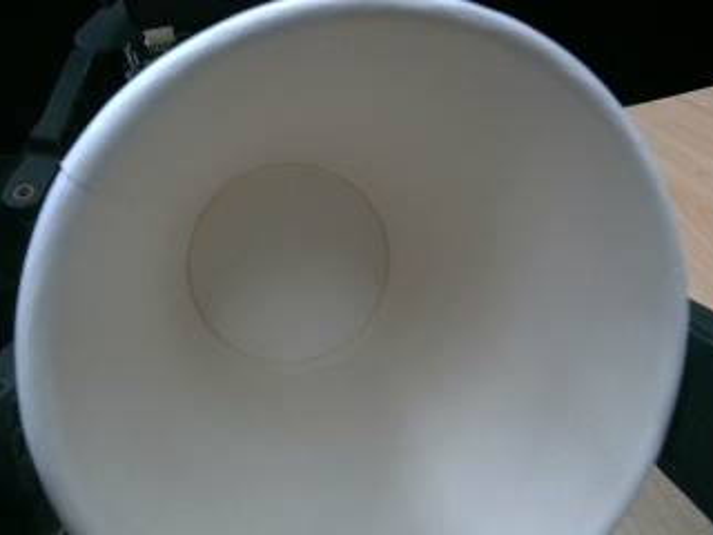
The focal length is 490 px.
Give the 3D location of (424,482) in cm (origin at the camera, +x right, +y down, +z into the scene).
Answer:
(1.2, 3.9, 8.9)

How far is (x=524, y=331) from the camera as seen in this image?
9.0cm

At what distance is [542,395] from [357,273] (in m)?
0.052

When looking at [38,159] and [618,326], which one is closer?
[618,326]

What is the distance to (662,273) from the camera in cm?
7.1

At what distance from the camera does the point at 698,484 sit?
0.071 m

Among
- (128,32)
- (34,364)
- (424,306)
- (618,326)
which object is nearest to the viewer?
(34,364)

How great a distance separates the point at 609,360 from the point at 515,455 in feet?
0.075

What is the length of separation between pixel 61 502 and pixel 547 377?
0.247ft

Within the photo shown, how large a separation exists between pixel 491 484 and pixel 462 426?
0.012m

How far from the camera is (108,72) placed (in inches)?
5.74

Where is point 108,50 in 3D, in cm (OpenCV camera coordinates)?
(-7.6, -6.7, 14.3)

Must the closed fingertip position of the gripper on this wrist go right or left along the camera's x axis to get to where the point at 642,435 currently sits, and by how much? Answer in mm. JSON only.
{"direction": "right", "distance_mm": 39}

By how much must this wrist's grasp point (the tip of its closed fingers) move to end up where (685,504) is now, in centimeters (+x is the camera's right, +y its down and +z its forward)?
(12.4, 8.5, 8.0)

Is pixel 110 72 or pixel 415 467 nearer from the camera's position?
pixel 415 467

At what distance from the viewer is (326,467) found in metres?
0.092

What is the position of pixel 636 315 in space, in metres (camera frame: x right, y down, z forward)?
(0.041, 0.007, 0.073)

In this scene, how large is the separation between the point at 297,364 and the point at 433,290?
0.037 metres

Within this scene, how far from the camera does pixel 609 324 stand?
76 millimetres

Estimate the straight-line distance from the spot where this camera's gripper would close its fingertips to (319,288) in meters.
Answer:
0.013

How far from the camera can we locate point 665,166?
1.248ft

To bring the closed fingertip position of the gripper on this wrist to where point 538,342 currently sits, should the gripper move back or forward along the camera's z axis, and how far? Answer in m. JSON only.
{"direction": "back", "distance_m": 0.024}

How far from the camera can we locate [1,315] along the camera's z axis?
12.44 inches

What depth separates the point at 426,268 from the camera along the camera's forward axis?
11.0cm

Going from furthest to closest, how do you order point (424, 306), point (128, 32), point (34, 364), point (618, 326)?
point (128, 32) → point (424, 306) → point (618, 326) → point (34, 364)

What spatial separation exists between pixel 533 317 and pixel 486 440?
0.024 metres

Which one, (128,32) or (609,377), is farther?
(128,32)
